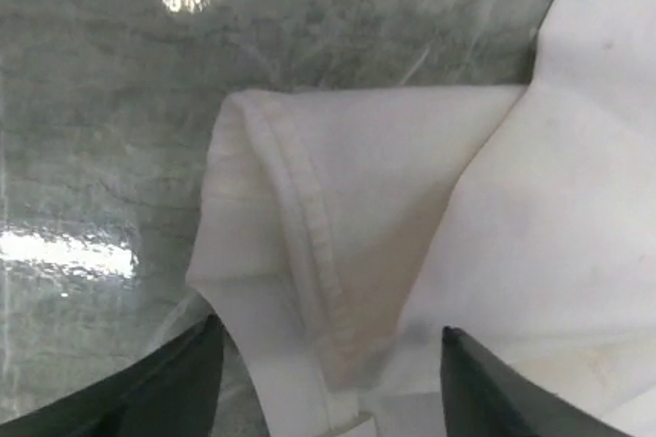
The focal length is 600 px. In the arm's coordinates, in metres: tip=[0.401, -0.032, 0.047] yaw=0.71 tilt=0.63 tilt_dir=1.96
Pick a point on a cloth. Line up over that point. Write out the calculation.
Cloth: at (626, 223)
Spot straight below the gripper: (321, 318)
Error right in the image ≈ 0.091 m
Error up in the image ≈ 0.022 m
Image right, in the arm's axes = (cos(yaw), sin(yaw)) = (cos(0.71), sin(0.71)) = (0.758, 0.652)
Image up, in the arm's axes = (-sin(yaw), cos(yaw)) = (-0.652, 0.758)
Move = error right * image right + error up * image up = 0.091 * (0.758, 0.652) + 0.022 * (-0.652, 0.758) = (0.055, 0.076) m
Goal = tip + move = (0.401, -0.032) + (0.055, 0.076) = (0.456, 0.044) m
Length of the move = sqrt(0.055^2 + 0.076^2) = 0.094 m
Already lined up (within 0.02 m)? 0.094 >= 0.02, so no
